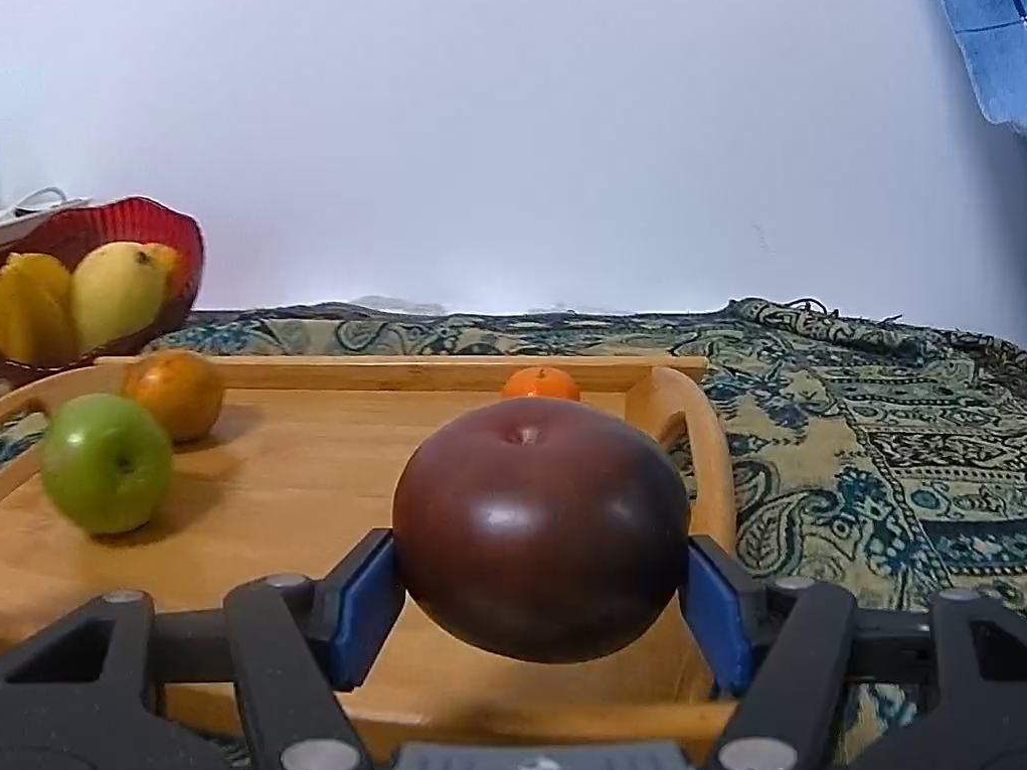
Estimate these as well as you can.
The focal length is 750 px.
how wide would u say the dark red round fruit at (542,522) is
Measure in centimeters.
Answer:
Best guess: 5.3 centimeters.
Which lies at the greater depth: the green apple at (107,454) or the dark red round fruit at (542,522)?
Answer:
Probably the green apple.
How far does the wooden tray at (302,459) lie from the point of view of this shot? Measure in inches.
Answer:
Somewhere near 13.3 inches.
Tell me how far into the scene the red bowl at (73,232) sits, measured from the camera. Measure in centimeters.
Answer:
I'd say 59.4 centimeters.
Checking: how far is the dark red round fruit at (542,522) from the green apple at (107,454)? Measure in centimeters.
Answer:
My estimate is 21.7 centimeters.
